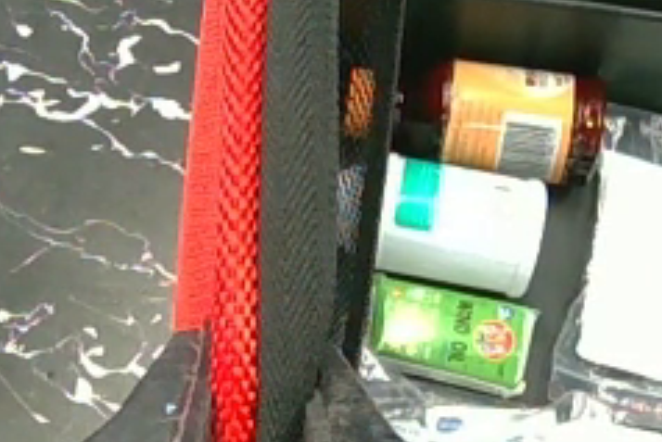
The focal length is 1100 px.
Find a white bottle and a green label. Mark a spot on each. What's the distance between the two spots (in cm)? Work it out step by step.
White bottle: at (457, 226), depth: about 40.4 cm
Green label: at (457, 337), depth: about 40.8 cm
Gap in the image plane: about 4.1 cm
Depth gap = 40.8 - 40.4 = 0.4 cm
Total distance = sqrt(gap in the image plane^2 + depth gap^2) = sqrt(4.1^2 + 0.4^2) = 4.1 cm
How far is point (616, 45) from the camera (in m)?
0.418
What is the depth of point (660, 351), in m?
0.415
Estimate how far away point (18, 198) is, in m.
0.461
